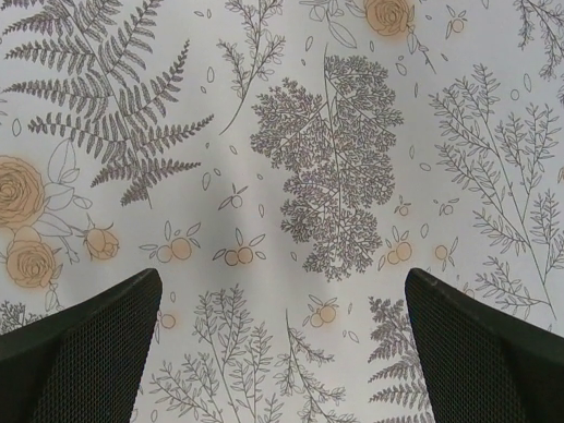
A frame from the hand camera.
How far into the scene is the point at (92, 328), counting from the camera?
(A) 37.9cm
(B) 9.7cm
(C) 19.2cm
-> (B)
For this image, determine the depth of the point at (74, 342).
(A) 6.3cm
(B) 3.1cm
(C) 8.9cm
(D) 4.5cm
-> (C)
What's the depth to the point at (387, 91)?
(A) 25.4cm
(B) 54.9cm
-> (A)
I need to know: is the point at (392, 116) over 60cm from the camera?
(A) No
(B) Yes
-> (A)
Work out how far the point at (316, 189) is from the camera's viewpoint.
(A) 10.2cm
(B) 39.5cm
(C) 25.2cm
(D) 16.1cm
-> (C)
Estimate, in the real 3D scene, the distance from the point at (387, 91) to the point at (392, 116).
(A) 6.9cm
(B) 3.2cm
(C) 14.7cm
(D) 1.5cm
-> (D)
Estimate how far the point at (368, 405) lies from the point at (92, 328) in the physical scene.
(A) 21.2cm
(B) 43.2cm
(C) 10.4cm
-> (A)
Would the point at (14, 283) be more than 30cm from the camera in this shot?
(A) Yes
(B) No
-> (B)
